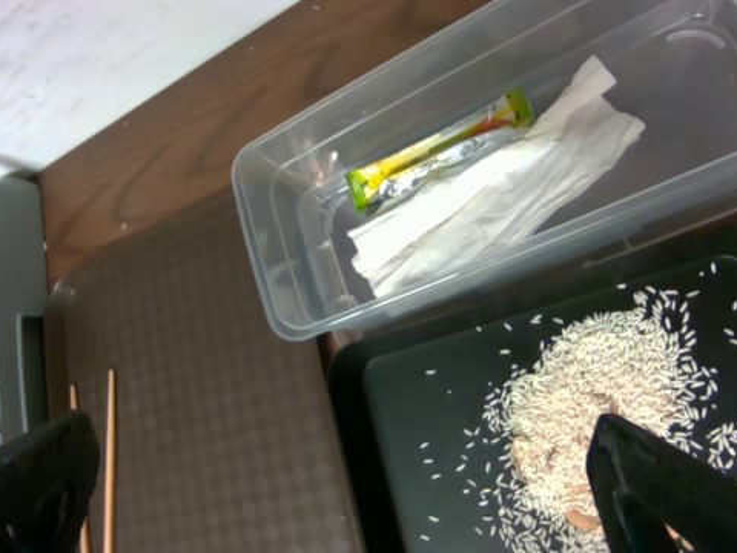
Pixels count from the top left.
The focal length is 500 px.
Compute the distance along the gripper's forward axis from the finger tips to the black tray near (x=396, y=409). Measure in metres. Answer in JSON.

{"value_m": 0.212}

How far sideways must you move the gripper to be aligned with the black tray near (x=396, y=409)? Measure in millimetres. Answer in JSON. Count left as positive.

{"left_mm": -41}

